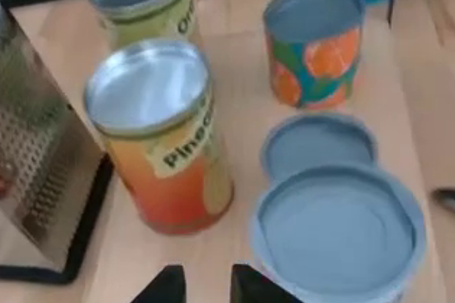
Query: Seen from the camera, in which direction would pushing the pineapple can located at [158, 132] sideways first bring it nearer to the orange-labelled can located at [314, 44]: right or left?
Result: Right.
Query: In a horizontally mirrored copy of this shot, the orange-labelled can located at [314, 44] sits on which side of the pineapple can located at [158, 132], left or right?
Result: Left.
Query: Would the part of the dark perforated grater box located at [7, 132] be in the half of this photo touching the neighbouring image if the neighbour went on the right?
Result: No.
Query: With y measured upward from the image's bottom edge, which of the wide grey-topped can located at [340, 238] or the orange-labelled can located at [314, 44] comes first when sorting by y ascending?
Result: The wide grey-topped can.
